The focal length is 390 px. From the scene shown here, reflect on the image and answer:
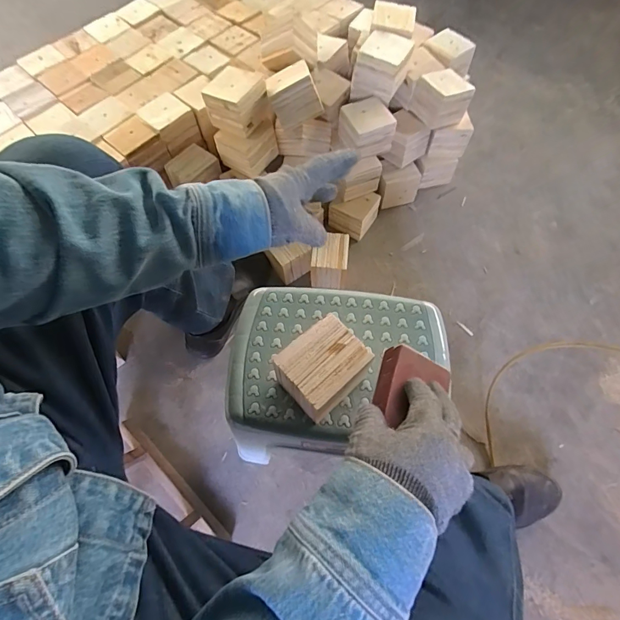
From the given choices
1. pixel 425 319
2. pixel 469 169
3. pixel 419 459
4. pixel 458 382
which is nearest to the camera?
pixel 419 459

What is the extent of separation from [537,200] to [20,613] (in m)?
1.23

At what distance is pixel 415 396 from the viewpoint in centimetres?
35.8

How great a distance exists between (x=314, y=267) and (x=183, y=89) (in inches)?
21.29

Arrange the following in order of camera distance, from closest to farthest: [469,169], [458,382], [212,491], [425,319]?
[425,319] < [212,491] < [458,382] < [469,169]

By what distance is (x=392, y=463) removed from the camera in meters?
0.29

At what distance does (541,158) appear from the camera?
1131 mm

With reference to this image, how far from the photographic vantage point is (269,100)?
819 millimetres

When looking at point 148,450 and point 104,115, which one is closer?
point 148,450

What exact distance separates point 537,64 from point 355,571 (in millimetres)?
1741

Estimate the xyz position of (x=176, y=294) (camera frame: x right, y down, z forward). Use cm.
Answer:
(-21.9, -2.5, 63.4)

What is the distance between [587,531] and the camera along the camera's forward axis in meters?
0.71

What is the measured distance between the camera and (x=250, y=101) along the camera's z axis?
795 millimetres

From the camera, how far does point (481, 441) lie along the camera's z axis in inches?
30.38

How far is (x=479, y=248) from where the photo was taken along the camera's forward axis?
3.233 ft

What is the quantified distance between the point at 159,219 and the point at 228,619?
1.031ft

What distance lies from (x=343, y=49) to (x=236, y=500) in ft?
3.53

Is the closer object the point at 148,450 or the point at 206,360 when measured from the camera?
the point at 148,450

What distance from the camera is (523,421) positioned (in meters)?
0.79

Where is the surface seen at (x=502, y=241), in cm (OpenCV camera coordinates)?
(49.6, -17.7, 99.5)

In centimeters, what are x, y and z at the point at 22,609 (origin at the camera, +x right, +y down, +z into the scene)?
(-13.4, 13.9, 17.9)

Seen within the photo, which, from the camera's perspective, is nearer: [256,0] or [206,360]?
[206,360]

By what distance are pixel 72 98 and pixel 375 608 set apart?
1133 millimetres
